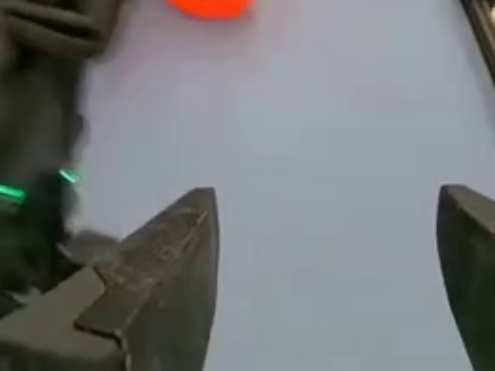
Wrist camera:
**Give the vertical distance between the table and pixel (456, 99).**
It's 0.0 cm up.

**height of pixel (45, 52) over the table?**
Its height is 28.1 cm.

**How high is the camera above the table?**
It's 41.3 cm up.

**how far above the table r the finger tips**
I'd estimate 32.2 cm.

